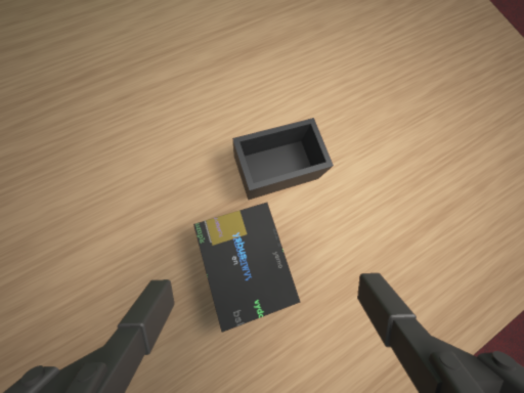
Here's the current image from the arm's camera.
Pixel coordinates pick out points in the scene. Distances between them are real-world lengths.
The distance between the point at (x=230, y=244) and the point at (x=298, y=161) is 17.5 cm.
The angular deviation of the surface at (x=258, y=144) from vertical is 0 deg.
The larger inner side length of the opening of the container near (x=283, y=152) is 10.7 cm.
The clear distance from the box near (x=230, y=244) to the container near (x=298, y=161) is 1.9 cm.
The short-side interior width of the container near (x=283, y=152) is 6.2 cm.
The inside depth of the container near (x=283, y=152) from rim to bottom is 5.4 cm.
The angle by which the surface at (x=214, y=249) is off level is 0 deg.
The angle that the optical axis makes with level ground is 76 deg.
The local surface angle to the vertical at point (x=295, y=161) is 90 deg.
